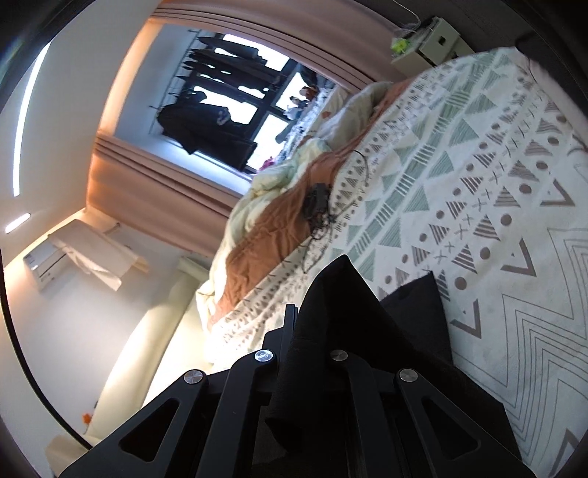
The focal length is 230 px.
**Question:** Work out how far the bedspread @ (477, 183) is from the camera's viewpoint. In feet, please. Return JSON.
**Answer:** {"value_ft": 0.7}

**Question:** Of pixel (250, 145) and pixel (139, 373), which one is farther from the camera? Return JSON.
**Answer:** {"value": "pixel (250, 145)"}

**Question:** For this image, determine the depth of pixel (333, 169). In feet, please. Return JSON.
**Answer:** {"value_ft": 2.3}

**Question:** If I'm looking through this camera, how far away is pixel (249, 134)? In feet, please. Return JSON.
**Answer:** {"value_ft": 6.9}

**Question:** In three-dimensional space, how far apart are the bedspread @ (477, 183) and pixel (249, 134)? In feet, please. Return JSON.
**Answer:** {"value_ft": 7.7}

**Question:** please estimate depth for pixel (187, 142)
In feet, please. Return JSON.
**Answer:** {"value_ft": 5.5}

